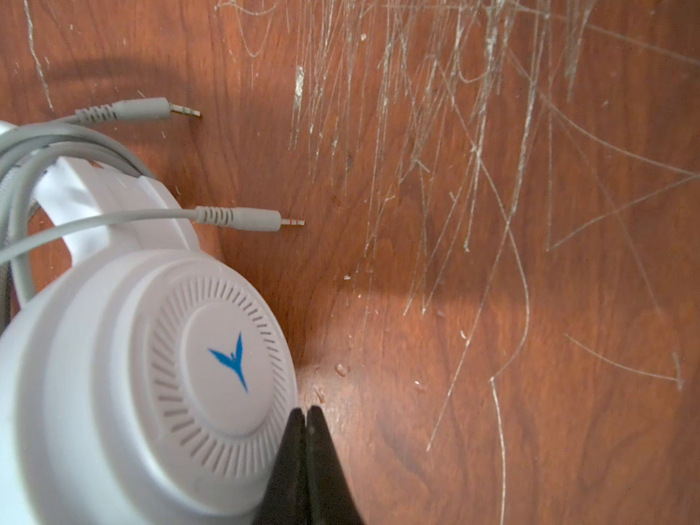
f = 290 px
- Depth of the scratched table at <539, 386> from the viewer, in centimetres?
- 14.1 centimetres
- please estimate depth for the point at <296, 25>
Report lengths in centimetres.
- 12.3 centimetres
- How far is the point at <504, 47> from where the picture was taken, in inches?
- 4.8 inches
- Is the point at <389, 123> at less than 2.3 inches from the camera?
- No
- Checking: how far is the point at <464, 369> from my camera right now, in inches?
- 5.6 inches
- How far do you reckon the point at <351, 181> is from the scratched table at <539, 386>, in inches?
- 4.5 inches
